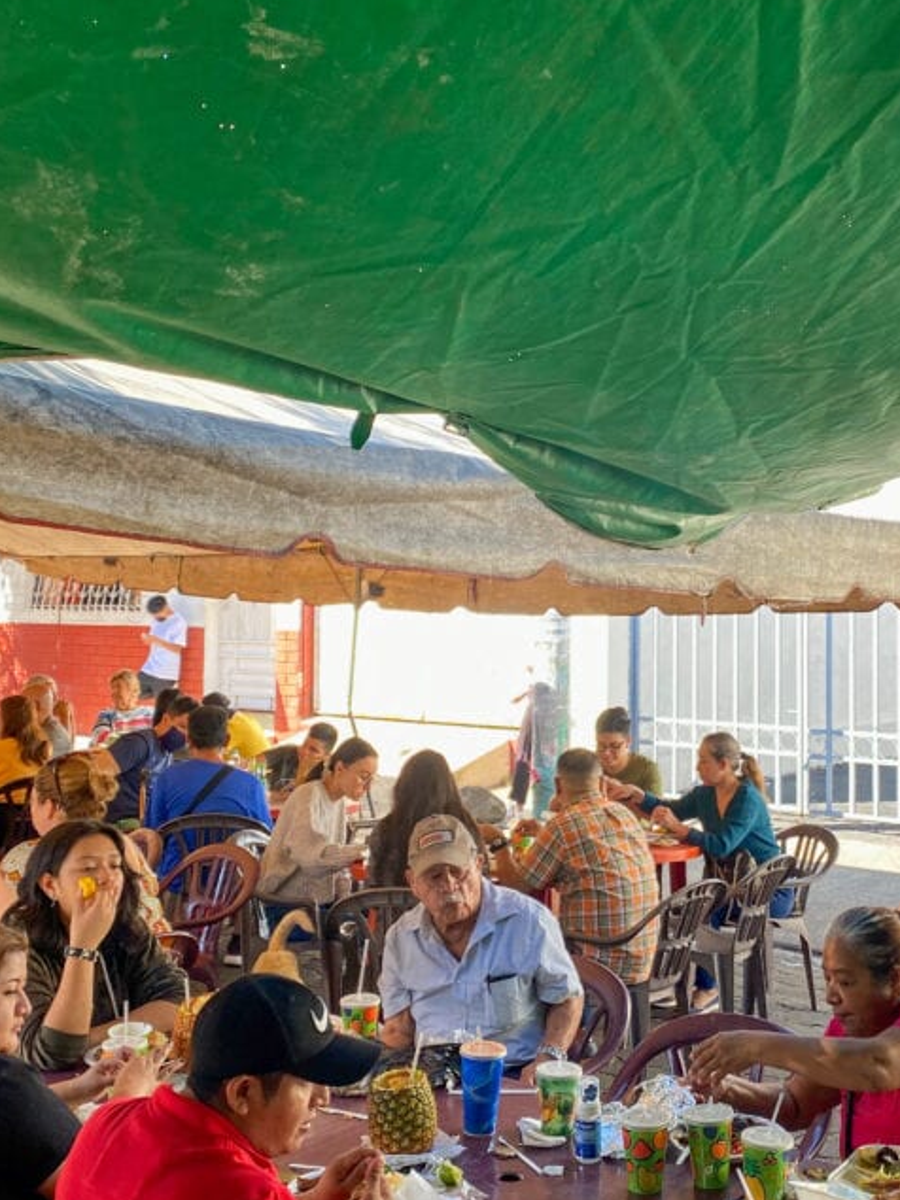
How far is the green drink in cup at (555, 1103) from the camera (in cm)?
337.3
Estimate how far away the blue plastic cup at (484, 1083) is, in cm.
337.7
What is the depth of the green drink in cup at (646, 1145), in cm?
305.9
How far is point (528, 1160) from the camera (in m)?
3.234
